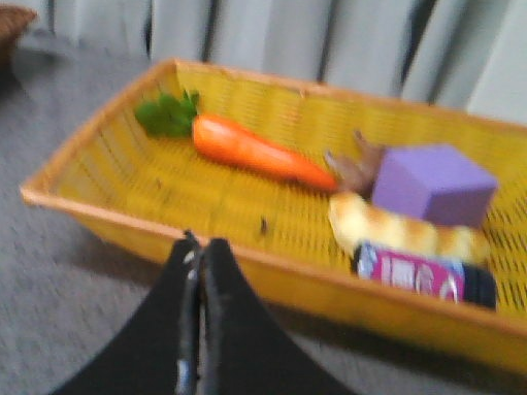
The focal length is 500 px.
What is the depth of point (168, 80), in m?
0.527
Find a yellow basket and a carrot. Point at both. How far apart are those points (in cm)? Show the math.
Yellow basket: pixel (138, 189), depth ≈ 42.3 cm
Carrot: pixel (221, 139), depth ≈ 46.2 cm
Difference across the image ≈ 8.2 cm
Depth difference = 46.2 - 42.3 = 3.9 cm
Total distance = sqrt(difference across the image^2 + depth difference^2) = sqrt(8.2^2 + 3.9^2) = 9.1 cm
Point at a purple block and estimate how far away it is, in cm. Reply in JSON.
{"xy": [431, 184], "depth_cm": 37.4}
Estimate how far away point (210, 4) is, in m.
0.680
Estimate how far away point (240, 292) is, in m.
0.087
